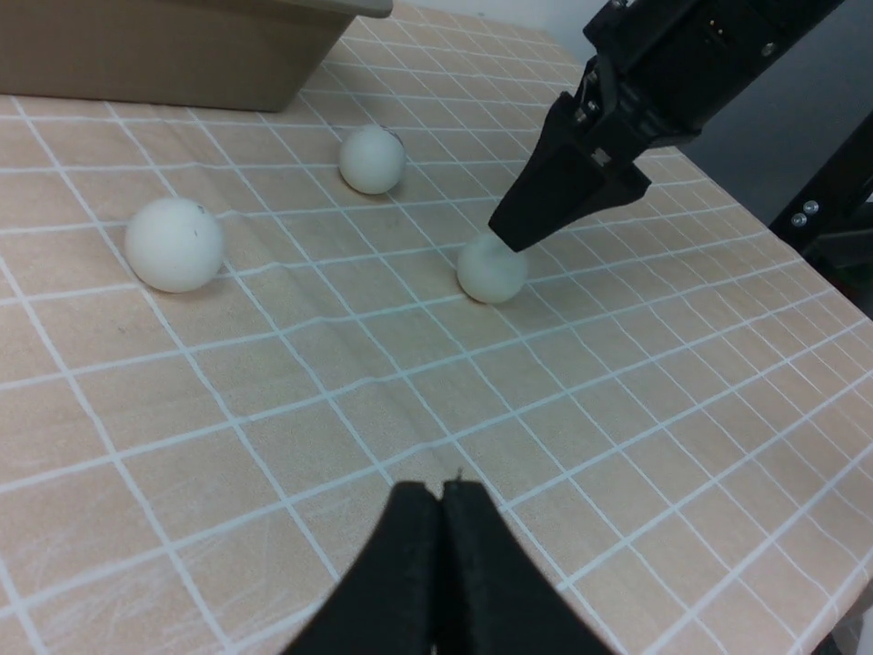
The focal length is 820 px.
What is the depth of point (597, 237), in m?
0.597
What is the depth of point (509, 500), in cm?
35.2
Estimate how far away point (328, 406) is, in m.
0.342
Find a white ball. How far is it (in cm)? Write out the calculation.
Pixel: (175, 230)
Edge pixels: (125, 245), (223, 245)
Size in pixels = 223 - 125 = 98 px
Physical size ≈ 3.8 cm
Depth = focal length · physical size / size in pixels = 820 · 3.8 / 98 = 31.8 cm
